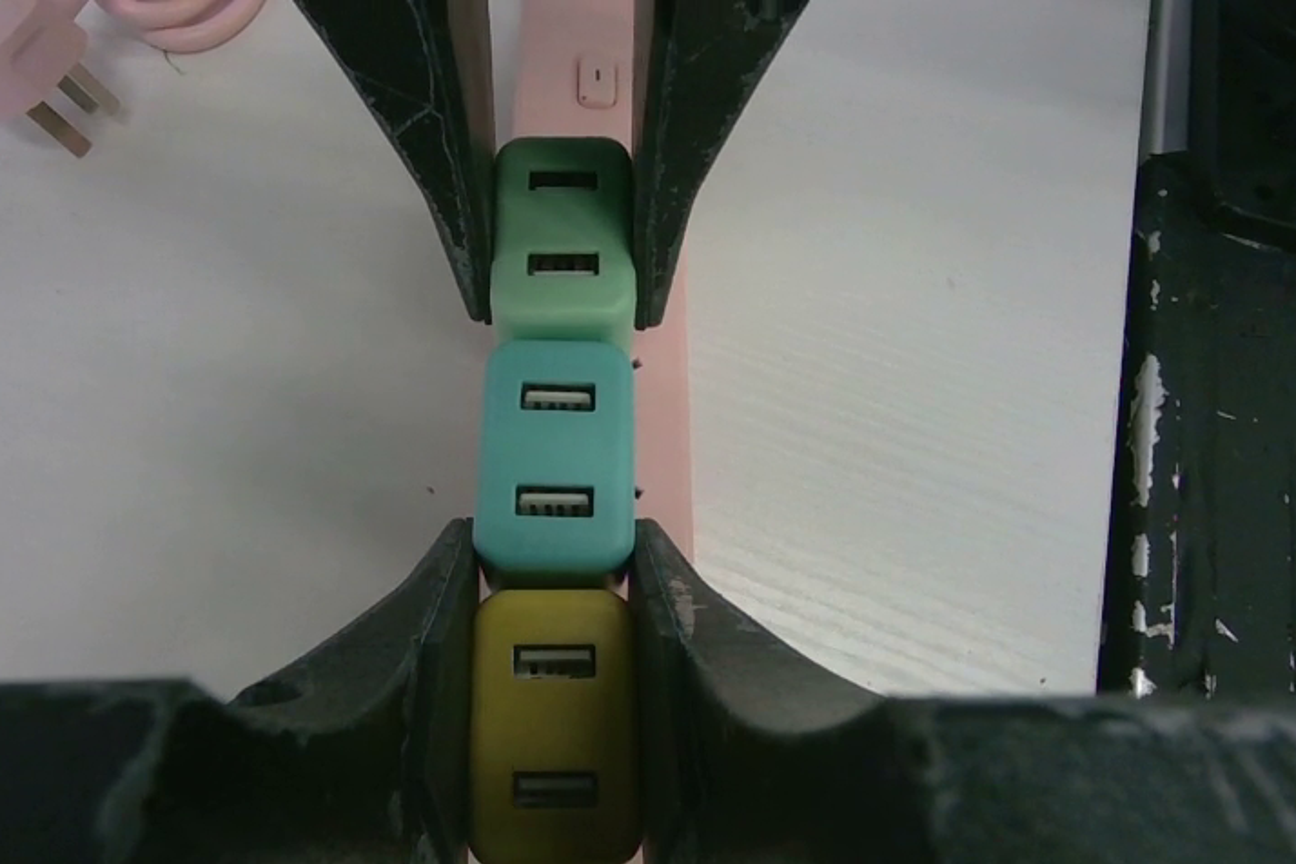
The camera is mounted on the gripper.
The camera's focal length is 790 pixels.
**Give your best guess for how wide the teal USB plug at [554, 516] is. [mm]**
25 mm.

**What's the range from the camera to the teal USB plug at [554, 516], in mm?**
124 mm.

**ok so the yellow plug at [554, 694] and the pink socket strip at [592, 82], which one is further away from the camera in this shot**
The pink socket strip.

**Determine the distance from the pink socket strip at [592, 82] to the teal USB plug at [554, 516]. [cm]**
13.8 cm.

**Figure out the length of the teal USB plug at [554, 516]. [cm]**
4.1 cm.

